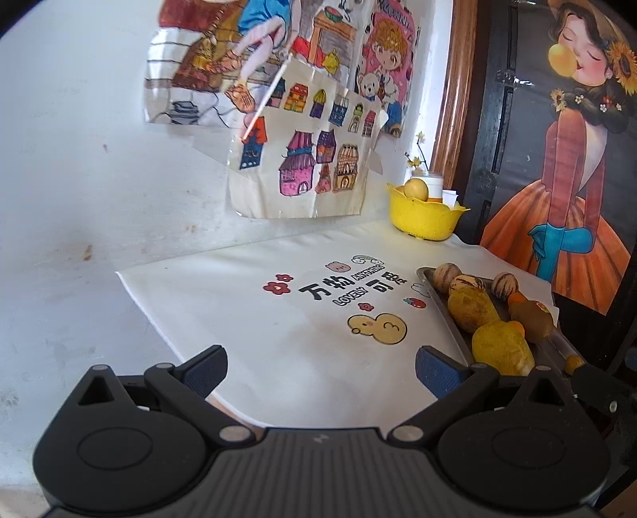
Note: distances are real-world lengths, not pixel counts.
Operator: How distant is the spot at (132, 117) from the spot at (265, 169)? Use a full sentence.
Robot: The Euclidean distance from the spot at (265, 169) to the spot at (132, 117) measures 22.3 cm.
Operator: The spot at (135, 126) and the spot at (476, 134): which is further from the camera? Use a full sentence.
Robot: Comparing the spot at (476, 134) and the spot at (135, 126), the more distant object is the spot at (476, 134).
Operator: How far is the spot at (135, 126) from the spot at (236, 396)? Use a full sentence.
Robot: The real-world distance between the spot at (135, 126) and the spot at (236, 396) is approximately 30.2 cm.
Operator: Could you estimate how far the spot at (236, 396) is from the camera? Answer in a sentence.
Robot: The camera's distance to the spot at (236, 396) comes out to 19.2 cm.
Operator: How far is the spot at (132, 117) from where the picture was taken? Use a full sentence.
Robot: Relative to the camera, the spot at (132, 117) sits at a depth of 24.5 cm.
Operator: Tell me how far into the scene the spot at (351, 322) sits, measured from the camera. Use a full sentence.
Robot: By my estimate, the spot at (351, 322) is 31.0 cm from the camera.
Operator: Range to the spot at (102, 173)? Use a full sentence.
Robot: The range from the camera to the spot at (102, 173) is 24.6 cm.
